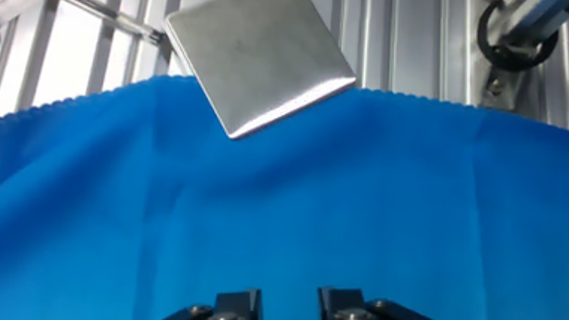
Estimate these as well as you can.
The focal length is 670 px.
- distance from camera to the surface at (48, 262)? A rough figure will do.
- Approx. 407 millimeters
- which is deeper the surface at (21, 123) or the surface at (406, 84)
- The surface at (406, 84)
- Now find how far the surface at (222, 117) is from the surface at (367, 129). A rough figure will do.
- Approx. 100 millimeters
- Is the surface at (500, 126) at less than 200 millimeters from the camera?
- No
- Where along the depth axis is the surface at (222, 117), counting from the camera? A rough figure will do.
- Approx. 441 millimeters
- How far is the surface at (500, 126) away from the surface at (98, 127)? A rough figure will do.
- Approx. 271 millimeters
- what depth is the surface at (98, 127) at
A rough figure will do.
- Approx. 421 millimeters
- Find the depth of the surface at (367, 129). A rough figure will do.
- Approx. 462 millimeters
